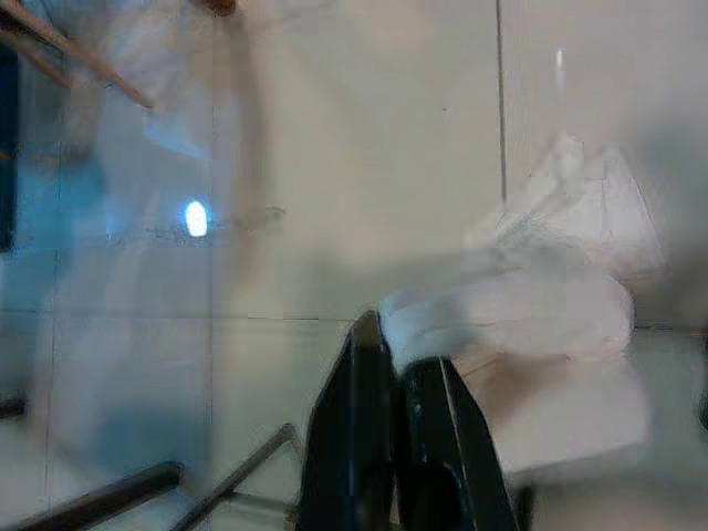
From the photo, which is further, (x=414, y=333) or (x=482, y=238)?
(x=482, y=238)

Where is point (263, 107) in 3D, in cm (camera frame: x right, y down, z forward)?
(-19.6, -31.1, 90.5)

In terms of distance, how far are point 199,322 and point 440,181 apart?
22.97 inches

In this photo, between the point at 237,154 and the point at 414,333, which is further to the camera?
the point at 237,154

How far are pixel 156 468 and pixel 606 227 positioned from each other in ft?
3.198

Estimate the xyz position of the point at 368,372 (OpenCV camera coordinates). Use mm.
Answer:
(1, 19, 77)

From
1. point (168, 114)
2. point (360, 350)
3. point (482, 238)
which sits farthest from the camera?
point (168, 114)

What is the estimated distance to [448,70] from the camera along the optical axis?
776mm

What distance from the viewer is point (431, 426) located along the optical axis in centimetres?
6.9

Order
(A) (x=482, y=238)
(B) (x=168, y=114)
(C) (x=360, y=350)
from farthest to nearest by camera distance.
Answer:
(B) (x=168, y=114), (A) (x=482, y=238), (C) (x=360, y=350)

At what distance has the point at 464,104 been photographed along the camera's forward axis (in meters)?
0.757

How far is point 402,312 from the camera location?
0.090m

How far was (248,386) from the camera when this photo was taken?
88.8 cm

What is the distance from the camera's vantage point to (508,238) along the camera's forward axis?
0.698m

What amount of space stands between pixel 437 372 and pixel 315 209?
2.547ft

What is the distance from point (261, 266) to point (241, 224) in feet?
0.323

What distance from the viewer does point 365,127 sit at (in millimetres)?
819

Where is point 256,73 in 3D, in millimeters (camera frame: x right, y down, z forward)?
(-216, -389, 925)

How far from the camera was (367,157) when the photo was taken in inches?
31.95

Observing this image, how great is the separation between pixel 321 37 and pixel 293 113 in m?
0.157

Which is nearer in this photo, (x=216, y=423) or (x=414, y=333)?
(x=414, y=333)

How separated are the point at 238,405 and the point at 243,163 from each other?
0.489 metres

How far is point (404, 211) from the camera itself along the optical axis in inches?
30.81
